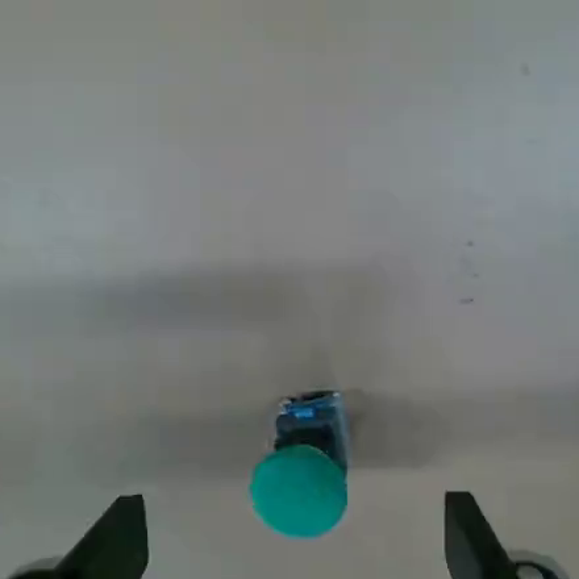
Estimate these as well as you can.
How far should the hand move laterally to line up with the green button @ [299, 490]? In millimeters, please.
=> 3 mm to the left.
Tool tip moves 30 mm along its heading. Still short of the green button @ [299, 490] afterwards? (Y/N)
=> Y.
